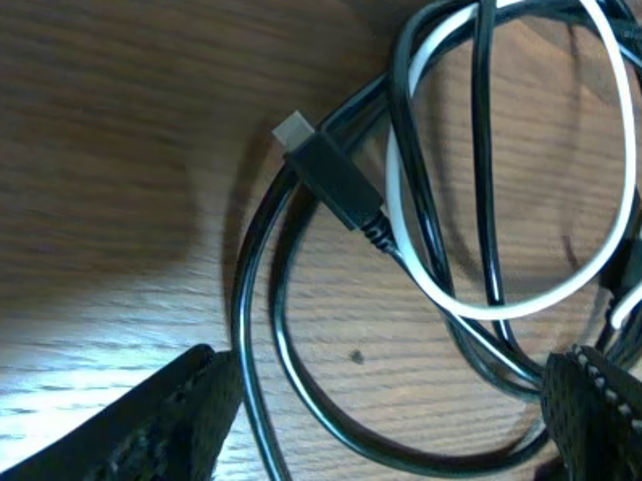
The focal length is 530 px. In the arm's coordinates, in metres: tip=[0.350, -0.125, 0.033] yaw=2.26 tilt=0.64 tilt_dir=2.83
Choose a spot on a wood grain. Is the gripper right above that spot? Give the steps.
Wood grain: pixel (113, 31)
Going straight down, the gripper lands at: (297, 303)
Offset right in the image ≈ -0.039 m
Offset up in the image ≈ 0.063 m
Image right, in the arm's axes = (cos(yaw), sin(yaw)) = (cos(2.26), sin(2.26)) = (-0.636, 0.772)
Image up, in the arm's axes = (-sin(yaw), cos(yaw)) = (-0.772, -0.636)
Move = offset right * image right + offset up * image up = -0.039 * (-0.636, 0.772) + 0.063 * (-0.772, -0.636) = (-0.024, -0.070) m
New position = tip + move = (0.350, -0.125) + (-0.024, -0.070) = (0.326, -0.195) m
Distance to move = sqrt((-0.024)^2 + (-0.070)^2) = 0.074 m
Lined up (within 0.02 m)? 0.074 >= 0.02, so no
